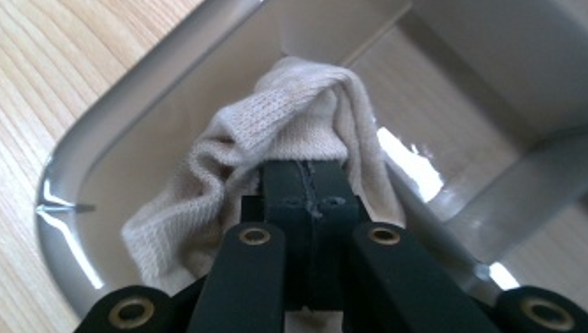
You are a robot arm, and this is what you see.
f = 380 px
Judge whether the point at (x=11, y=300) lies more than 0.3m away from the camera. no
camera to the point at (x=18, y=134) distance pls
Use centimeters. 15.8cm
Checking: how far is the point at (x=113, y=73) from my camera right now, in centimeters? 15.7cm
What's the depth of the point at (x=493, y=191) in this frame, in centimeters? 14.1cm
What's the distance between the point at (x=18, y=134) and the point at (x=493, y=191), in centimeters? 19.4cm
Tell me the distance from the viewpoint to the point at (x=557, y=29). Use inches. 4.1in
